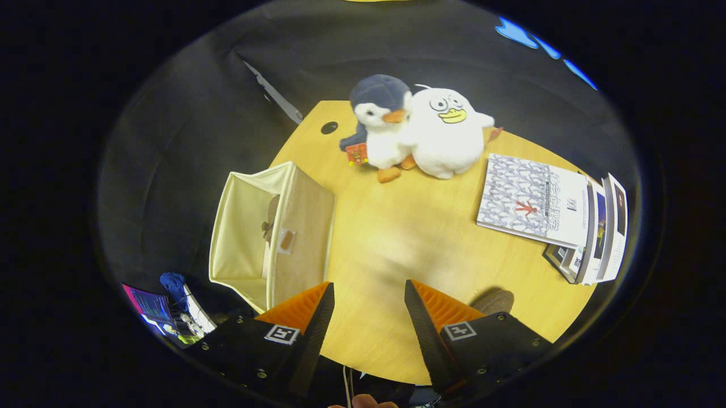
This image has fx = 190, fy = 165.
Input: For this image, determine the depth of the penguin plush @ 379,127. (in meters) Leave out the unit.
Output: 0.268
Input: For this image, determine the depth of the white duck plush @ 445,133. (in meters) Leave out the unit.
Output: 0.254
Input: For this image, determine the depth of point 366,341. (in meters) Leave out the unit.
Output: 0.302
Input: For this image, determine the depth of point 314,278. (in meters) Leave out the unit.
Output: 0.324
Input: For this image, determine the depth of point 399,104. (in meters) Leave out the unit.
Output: 0.222
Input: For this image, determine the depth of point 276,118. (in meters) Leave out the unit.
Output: 0.763
